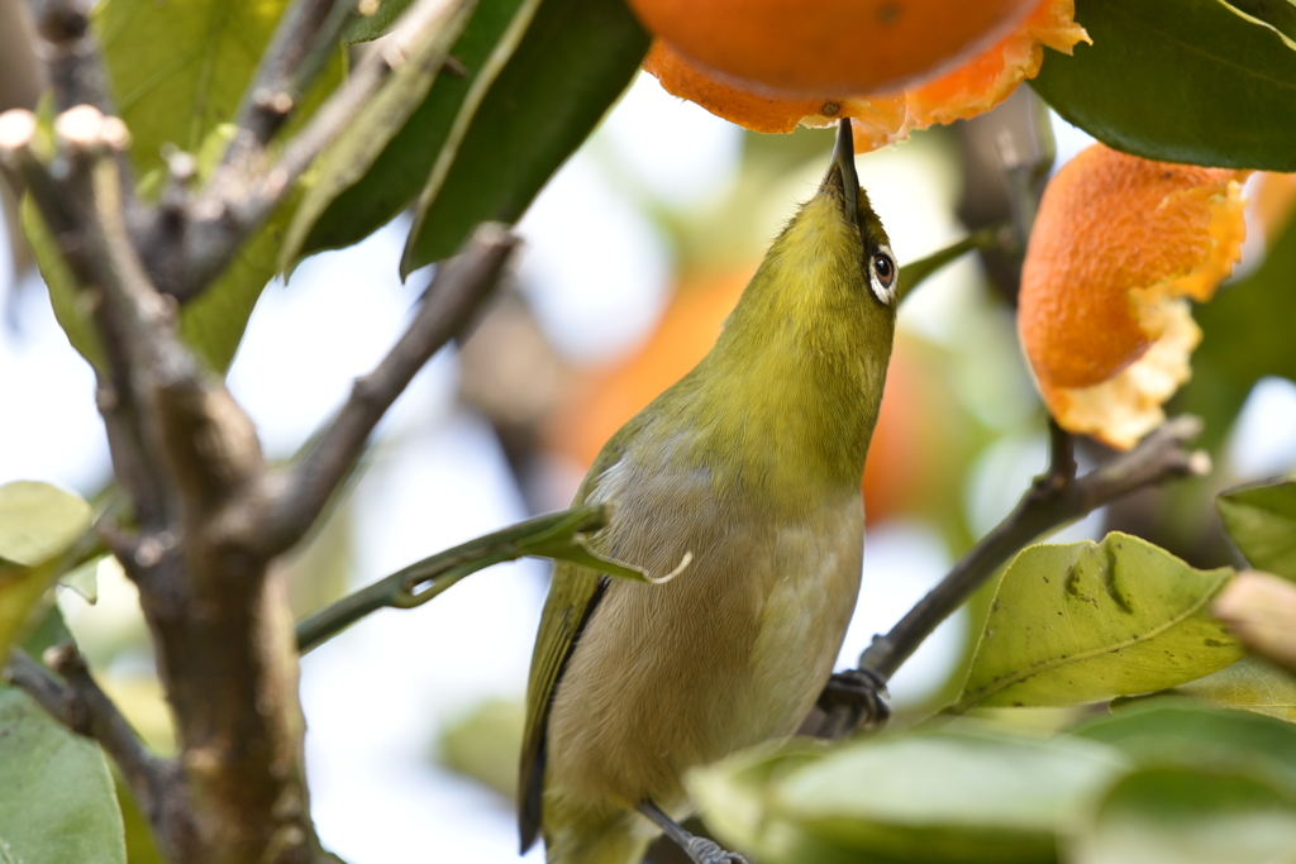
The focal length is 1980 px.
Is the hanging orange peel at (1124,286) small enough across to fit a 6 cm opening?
Yes

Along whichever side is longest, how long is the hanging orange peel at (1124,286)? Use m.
0.038 m

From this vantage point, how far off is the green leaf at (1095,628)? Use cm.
24.3 cm

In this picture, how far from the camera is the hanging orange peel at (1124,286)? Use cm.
26.0 cm

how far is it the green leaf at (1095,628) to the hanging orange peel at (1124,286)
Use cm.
4.7 cm

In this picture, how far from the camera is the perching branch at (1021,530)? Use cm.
29.9 cm

